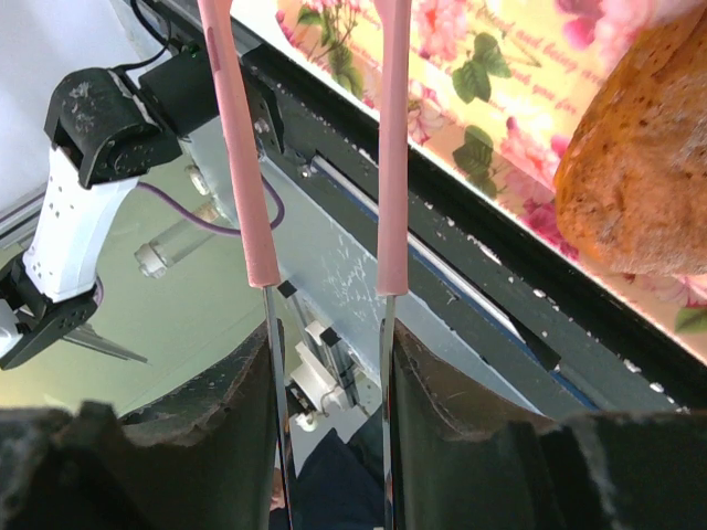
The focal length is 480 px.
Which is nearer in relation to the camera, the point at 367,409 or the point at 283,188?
the point at 283,188

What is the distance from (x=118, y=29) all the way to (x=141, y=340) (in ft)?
2.905

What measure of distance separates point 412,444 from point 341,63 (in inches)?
8.40

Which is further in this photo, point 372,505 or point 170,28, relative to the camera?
point 372,505

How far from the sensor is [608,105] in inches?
5.46

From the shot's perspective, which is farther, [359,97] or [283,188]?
[283,188]

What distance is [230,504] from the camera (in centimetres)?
7.5

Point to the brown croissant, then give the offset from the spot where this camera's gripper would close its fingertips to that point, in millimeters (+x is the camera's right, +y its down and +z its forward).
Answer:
(679, 166), offset (91, -44, -24)

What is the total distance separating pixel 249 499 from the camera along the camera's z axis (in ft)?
0.293

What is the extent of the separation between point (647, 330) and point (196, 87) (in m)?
0.376

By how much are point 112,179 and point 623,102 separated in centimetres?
39.2

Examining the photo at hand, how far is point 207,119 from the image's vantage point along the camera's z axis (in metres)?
0.431

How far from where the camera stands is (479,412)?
7.5 centimetres

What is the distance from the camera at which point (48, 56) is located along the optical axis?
616 millimetres

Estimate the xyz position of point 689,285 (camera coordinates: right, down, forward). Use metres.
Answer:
(0.120, 0.007, 0.174)

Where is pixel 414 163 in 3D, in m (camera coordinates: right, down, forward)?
(0.037, -0.062, 0.292)

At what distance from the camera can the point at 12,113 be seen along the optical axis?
627mm

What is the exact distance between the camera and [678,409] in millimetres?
222
